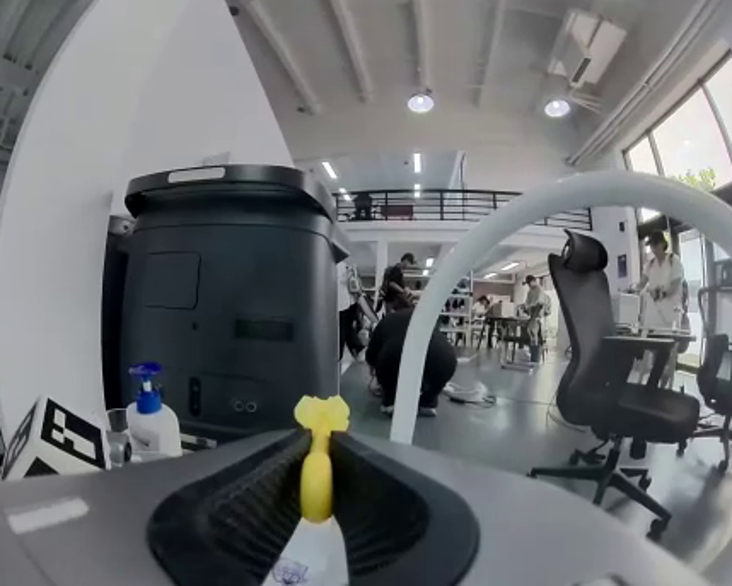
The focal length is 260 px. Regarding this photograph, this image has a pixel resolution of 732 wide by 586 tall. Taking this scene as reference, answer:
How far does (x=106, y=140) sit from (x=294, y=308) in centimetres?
59.8

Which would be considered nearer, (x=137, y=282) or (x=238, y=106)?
(x=137, y=282)

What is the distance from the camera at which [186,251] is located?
1.504 feet

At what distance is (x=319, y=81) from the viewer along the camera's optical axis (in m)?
4.612

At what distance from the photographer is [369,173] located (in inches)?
233.50

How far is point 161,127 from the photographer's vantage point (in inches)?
45.00

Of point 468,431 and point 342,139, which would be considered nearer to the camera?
point 468,431

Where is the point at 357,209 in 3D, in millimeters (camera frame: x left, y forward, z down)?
(171, 5902, -1960)

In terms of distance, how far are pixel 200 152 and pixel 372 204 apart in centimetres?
477.3

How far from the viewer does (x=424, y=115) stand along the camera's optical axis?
5.006 m

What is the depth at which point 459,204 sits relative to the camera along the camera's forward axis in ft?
18.010

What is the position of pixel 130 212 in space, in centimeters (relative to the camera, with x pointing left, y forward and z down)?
(57.0, 46.2, -21.0)

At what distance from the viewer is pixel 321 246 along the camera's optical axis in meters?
0.549

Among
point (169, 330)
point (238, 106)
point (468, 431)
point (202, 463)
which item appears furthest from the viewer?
point (238, 106)

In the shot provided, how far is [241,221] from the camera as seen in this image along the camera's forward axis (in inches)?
18.78

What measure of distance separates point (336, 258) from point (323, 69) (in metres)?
5.921

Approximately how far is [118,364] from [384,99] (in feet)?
20.921

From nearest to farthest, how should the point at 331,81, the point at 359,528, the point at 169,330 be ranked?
the point at 359,528 < the point at 169,330 < the point at 331,81

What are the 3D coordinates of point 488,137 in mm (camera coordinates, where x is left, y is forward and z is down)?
(-2705, 4944, -3298)

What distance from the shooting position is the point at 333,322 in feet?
1.953

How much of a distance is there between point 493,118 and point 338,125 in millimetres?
3398

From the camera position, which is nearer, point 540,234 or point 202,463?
point 202,463
